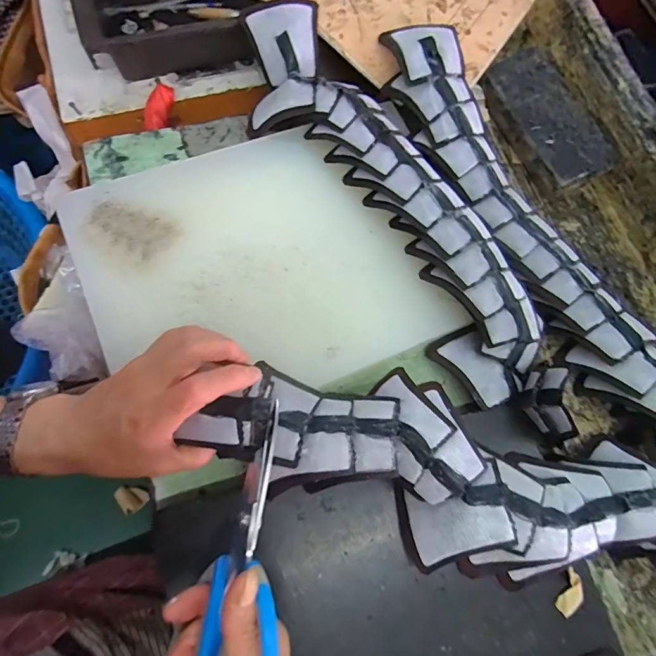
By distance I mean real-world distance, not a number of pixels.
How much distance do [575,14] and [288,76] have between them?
32.9 cm

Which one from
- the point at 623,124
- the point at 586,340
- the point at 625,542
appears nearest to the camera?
the point at 625,542

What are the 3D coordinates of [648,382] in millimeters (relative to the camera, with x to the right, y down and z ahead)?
(274, 46, 352)

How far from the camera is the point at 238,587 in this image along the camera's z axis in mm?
200

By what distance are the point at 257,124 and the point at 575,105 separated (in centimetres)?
34.5

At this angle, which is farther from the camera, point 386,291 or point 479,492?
point 386,291

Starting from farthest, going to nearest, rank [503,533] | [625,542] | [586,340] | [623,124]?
[623,124] > [586,340] > [625,542] > [503,533]

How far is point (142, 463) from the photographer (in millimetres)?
261

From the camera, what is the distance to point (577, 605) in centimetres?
30.4

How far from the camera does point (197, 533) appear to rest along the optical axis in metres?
0.298

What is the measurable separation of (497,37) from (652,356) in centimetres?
36.2

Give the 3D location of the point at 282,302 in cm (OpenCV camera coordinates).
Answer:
(-4.0, -2.2, 36.3)

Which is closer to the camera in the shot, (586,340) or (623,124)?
(586,340)

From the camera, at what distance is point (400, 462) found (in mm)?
280

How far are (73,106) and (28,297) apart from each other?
0.202 m

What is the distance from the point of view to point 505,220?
0.401 m

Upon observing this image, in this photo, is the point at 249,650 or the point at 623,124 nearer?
the point at 249,650

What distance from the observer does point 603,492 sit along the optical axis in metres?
0.314

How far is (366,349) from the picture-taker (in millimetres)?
356

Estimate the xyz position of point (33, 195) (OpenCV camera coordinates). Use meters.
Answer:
(-0.361, -0.163, 0.506)

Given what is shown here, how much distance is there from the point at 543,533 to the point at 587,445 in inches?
5.21

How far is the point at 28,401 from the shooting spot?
10.56 inches

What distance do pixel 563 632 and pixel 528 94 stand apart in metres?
0.503
